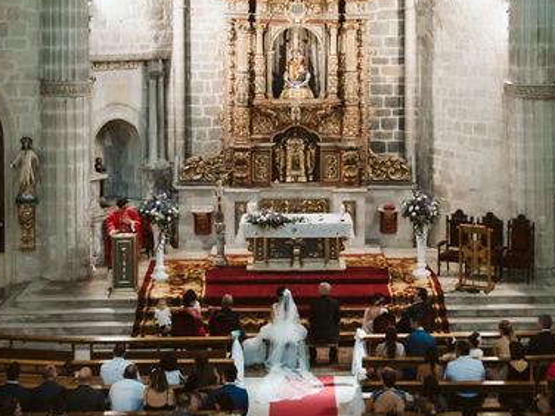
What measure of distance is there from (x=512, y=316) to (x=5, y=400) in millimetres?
11369

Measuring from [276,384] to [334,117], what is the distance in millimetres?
9660

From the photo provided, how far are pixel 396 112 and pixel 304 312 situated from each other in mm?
7634

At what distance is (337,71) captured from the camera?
29263 mm

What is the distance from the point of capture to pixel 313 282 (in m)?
25.2

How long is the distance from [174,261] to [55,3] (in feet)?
17.7

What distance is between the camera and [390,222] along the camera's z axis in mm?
29088

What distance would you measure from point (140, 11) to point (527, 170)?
30.0ft

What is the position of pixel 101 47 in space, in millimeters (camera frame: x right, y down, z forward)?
(-3588, -3262, 29419)

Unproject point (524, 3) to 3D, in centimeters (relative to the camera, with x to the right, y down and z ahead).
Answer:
(448, -371, 2588)

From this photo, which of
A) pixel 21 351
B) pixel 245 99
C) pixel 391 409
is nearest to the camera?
pixel 391 409

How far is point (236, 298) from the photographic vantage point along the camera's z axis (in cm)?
2474

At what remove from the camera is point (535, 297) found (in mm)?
24535

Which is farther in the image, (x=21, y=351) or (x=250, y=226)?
(x=250, y=226)

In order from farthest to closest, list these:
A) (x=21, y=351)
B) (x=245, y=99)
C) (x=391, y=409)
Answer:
(x=245, y=99)
(x=21, y=351)
(x=391, y=409)

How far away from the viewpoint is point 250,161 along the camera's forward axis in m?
29.2

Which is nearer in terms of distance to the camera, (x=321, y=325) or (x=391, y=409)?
(x=391, y=409)

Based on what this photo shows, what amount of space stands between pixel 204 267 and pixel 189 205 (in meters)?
2.87

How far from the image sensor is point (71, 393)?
16386 millimetres

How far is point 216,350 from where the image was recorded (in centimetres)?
1976

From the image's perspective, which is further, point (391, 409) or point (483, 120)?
point (483, 120)

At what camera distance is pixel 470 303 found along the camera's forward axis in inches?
962

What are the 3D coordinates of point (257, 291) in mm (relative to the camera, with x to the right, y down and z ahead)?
(-343, 1442, 24912)
